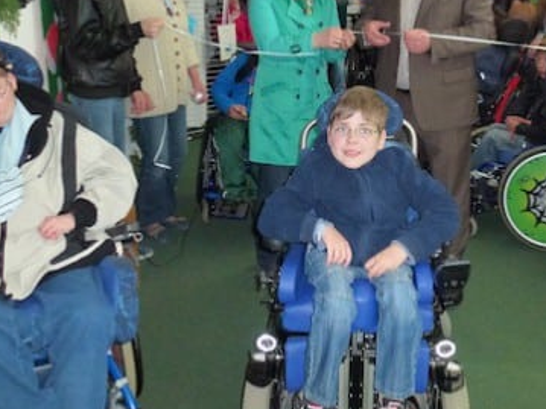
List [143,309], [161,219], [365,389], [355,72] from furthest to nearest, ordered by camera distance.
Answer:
[355,72], [161,219], [143,309], [365,389]

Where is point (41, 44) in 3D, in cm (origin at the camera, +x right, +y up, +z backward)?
(-119, 83, -380)

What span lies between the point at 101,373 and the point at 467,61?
6.57ft

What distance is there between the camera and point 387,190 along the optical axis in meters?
2.27

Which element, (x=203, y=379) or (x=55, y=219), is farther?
(x=203, y=379)

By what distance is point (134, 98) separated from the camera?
3712mm

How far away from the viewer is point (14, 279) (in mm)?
2097

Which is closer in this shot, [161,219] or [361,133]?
[361,133]

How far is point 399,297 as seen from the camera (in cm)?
201

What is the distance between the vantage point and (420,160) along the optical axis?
9.95 ft

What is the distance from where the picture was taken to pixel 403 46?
310 cm

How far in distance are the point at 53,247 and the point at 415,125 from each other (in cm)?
167

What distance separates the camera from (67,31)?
132 inches

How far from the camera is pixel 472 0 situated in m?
2.96

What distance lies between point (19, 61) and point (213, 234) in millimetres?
2212

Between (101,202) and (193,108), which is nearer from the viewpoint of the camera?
(101,202)

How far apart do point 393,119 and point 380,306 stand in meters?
0.63

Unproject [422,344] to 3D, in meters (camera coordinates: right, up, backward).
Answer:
(0.43, -0.40, -2.08)

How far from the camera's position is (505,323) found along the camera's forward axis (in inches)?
128

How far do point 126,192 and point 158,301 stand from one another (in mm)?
1341

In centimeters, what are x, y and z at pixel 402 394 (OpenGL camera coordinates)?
(36, -53, -203)

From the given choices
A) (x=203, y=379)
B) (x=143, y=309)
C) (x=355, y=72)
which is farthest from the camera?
(x=355, y=72)

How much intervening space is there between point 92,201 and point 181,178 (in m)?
3.19
